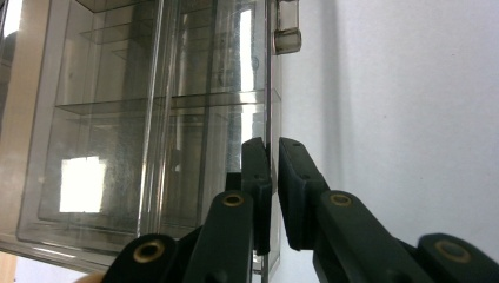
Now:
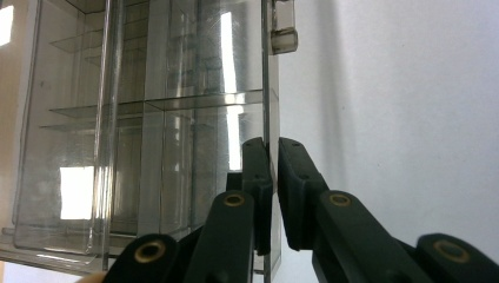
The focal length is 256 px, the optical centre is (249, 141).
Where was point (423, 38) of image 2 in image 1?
[475, 46]
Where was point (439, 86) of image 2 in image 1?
[491, 98]
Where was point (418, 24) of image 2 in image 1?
[470, 31]
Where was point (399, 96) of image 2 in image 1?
[446, 105]
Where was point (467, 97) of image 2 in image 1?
out of view
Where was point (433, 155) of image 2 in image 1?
[482, 169]
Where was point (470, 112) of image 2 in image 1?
out of view
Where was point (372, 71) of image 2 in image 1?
[417, 78]
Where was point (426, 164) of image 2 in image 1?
[474, 178]
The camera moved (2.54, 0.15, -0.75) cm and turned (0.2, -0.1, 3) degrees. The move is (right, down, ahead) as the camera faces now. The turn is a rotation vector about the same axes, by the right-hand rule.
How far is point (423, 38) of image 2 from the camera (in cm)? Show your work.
Same point in image 1: (475, 46)
Lens distortion: small
Without the rotation = (475, 46) rotated by (-0.2, 0.1, -3) degrees = (470, 35)
Disparity in x = 470 - 423 = 47 px
Pixels from centre = 470 - 249 = 221 px
Depth = (focal length * move right - pixels from centre * move ahead) / disparity = (256 * 2.54 - 221 * (-0.75)) / 47 = (650.24 - (-165.75)) / 47 = 815.99 / 47 = 17.4 cm
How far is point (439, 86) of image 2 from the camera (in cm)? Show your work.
Same point in image 1: (491, 98)
Lens distortion: small
Without the rotation = (491, 98) rotated by (-0.2, 0.1, -3) degrees = (489, 86)
Disparity in x = 489 - 439 = 50 px
Pixels from centre = 489 - 249 = 240 px
Depth = (focal length * move right - pixels from centre * move ahead) / disparity = (256 * 2.54 - 240 * (-0.75)) / 50 = (650.24 - (-180)) / 50 = 830.24 / 50 = 16.6 cm
